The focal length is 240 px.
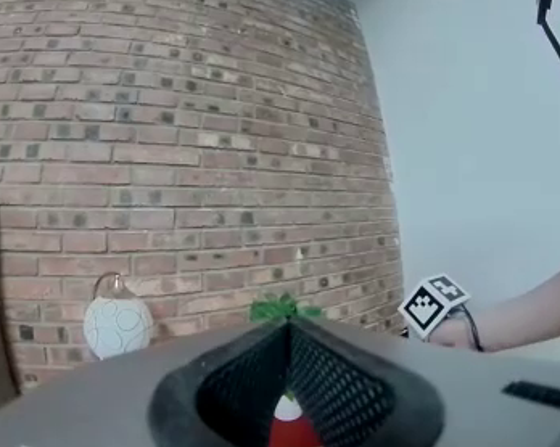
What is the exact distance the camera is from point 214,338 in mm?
94

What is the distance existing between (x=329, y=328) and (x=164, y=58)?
86.6cm

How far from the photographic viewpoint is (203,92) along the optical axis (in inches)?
26.89

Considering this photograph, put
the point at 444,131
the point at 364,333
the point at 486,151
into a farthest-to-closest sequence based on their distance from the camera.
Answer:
the point at 444,131 → the point at 486,151 → the point at 364,333

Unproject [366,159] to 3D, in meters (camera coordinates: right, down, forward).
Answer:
(0.371, -0.269, 0.982)

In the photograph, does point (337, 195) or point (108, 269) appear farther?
point (337, 195)

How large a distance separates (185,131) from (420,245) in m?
1.007

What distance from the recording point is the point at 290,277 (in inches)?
30.78

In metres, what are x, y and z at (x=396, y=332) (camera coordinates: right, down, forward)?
(0.518, 0.498, 1.000)

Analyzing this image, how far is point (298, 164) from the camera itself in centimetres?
82.5

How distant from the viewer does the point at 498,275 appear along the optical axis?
0.694 meters

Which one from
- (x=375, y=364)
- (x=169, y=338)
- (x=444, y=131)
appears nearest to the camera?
(x=375, y=364)

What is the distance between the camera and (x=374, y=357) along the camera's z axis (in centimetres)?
7.4

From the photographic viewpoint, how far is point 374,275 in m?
0.953

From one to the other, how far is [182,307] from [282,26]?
1131 mm

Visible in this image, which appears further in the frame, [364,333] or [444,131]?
[444,131]

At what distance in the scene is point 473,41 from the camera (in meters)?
0.639

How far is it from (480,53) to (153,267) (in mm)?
1344

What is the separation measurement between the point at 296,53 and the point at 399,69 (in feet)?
1.708

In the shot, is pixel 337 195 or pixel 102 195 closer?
pixel 102 195

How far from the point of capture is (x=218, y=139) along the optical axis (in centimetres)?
70.0

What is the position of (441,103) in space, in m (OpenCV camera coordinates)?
(0.676, -0.482, 0.818)

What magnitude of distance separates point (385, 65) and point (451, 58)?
0.353m
